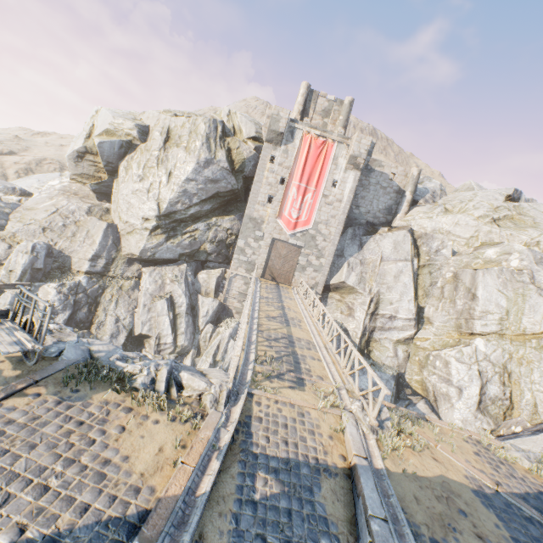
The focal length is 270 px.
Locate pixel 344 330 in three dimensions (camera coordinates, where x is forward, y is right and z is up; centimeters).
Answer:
(2472, 660, -537)

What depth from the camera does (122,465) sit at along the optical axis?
481cm

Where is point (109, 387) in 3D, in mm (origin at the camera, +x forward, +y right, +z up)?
(6547, -3918, -2793)

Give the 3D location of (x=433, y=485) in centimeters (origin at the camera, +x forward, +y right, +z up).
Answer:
(648, 386, -511)

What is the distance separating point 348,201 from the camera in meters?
24.8

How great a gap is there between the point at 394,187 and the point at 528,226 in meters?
11.6

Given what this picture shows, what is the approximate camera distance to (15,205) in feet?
83.8

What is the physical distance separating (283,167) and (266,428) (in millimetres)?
21836

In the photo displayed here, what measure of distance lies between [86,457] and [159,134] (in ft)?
91.2

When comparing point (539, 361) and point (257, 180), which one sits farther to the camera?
point (257, 180)

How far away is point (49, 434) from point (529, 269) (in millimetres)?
27222

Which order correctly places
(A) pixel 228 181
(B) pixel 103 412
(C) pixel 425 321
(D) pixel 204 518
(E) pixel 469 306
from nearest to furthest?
(D) pixel 204 518
(B) pixel 103 412
(E) pixel 469 306
(C) pixel 425 321
(A) pixel 228 181

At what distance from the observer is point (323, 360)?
11273mm

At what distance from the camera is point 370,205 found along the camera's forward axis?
27938mm

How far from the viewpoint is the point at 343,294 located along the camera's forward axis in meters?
26.2

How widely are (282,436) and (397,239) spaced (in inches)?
930

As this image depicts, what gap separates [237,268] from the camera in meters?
25.6

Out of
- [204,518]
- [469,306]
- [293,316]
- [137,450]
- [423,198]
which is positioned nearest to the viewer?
[204,518]

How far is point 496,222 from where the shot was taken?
24062 mm

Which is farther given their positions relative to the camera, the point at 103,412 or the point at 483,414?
the point at 483,414

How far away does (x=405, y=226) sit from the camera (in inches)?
1061

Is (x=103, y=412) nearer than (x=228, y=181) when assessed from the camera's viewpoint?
Yes

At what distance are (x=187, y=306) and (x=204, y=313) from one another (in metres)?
1.69
